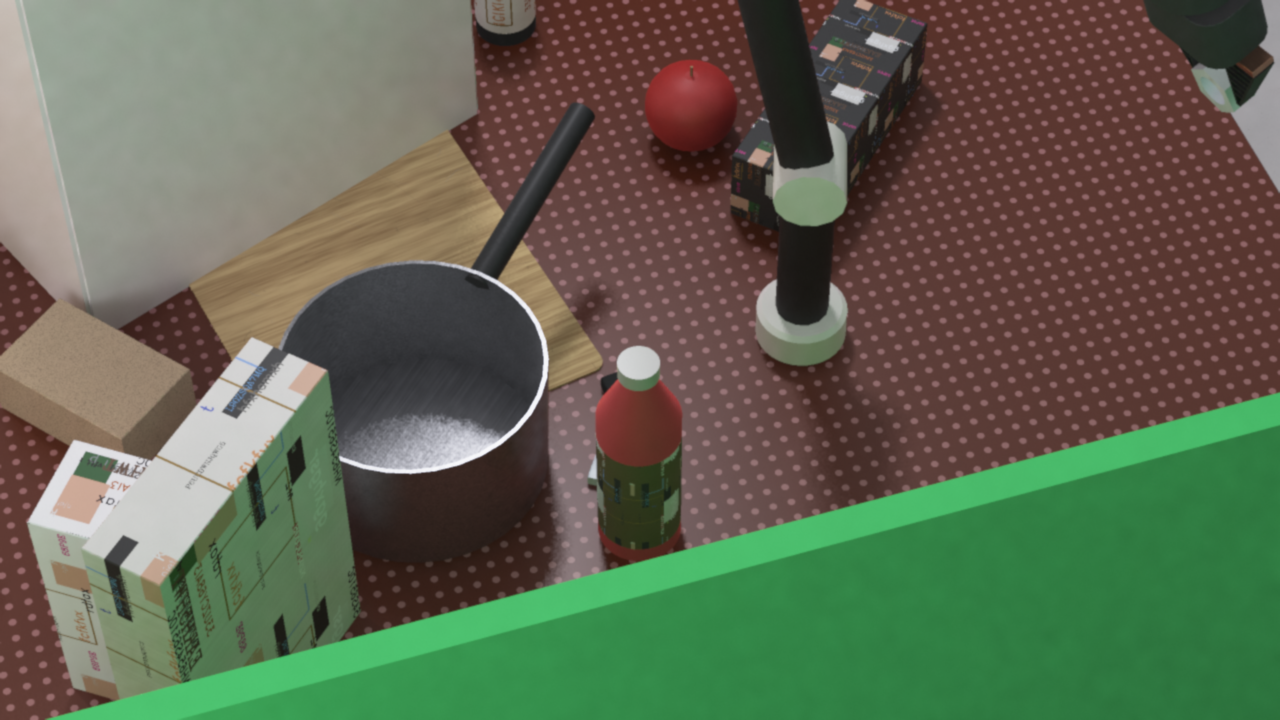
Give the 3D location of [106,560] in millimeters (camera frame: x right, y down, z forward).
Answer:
(-335, 126, 1867)

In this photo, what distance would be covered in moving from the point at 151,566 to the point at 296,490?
0.15 m

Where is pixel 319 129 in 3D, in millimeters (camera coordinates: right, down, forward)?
(-255, -183, 2369)

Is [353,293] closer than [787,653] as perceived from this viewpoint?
No

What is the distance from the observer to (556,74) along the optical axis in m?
2.53

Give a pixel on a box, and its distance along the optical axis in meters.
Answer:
[94, 384], 2.251 meters

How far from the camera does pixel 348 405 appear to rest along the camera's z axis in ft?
7.53

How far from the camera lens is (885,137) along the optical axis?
2.48 meters

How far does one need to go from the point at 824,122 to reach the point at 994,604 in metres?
0.61

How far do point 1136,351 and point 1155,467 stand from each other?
2.545 ft

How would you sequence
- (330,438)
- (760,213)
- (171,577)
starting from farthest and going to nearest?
(760,213) > (330,438) > (171,577)

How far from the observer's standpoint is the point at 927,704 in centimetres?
168.7

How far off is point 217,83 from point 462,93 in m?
0.28

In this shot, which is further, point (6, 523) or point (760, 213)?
point (760, 213)

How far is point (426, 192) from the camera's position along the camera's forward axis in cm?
244.0

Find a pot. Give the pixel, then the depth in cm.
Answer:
(439, 386), 230.8 cm

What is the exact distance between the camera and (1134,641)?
170.7 centimetres

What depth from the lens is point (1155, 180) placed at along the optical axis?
244.9 centimetres

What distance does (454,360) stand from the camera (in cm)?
232.2
